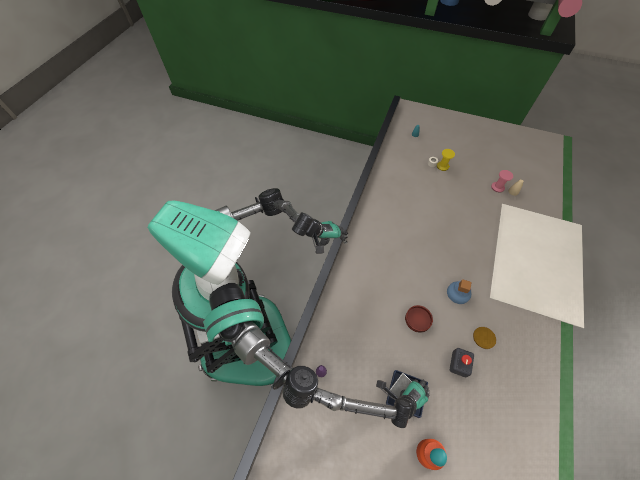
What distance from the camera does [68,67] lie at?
3.751 meters

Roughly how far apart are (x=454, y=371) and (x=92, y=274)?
252.5 cm

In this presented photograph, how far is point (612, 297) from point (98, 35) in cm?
567.4

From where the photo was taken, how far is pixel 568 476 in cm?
114.0

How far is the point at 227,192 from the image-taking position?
2.884 m

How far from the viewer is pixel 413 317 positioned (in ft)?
4.666

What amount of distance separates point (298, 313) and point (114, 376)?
4.000 ft

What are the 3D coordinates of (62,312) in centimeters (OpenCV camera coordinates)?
(-179.6, 50.6, 234.4)

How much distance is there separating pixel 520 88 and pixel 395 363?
209.8cm

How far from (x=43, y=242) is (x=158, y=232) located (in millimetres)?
2373

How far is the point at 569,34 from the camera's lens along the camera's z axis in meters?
2.026

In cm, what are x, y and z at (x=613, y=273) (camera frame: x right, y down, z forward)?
(214.3, 24.5, 245.4)

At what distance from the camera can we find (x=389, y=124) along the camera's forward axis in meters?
1.985

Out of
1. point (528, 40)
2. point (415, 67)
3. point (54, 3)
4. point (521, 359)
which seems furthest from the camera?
point (54, 3)

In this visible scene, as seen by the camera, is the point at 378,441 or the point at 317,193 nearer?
the point at 378,441

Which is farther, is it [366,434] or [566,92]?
[566,92]

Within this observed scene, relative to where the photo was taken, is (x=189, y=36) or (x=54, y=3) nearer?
(x=189, y=36)

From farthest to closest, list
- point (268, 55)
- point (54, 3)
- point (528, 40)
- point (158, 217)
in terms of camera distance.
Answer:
1. point (54, 3)
2. point (268, 55)
3. point (528, 40)
4. point (158, 217)

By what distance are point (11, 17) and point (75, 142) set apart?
50.53 inches

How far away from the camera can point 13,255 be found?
2.585 metres

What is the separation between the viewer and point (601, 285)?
2406 mm

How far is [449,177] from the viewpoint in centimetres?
183.2

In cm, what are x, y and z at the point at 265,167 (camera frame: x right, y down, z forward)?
(-49.1, -65.3, 302.9)
